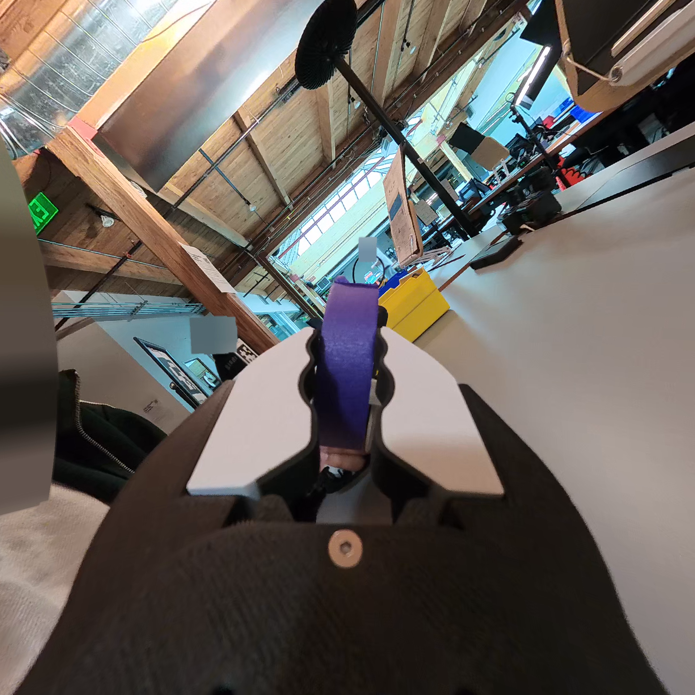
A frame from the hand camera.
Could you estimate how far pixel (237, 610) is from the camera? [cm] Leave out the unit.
4.3

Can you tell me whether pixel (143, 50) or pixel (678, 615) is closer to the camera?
pixel (678, 615)

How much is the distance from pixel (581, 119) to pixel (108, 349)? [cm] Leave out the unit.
502.1

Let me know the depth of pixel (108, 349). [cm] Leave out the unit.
367.5

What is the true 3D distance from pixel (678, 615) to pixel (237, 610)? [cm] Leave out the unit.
14.8

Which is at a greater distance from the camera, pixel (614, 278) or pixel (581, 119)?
pixel (581, 119)

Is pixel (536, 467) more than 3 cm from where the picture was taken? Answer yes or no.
yes

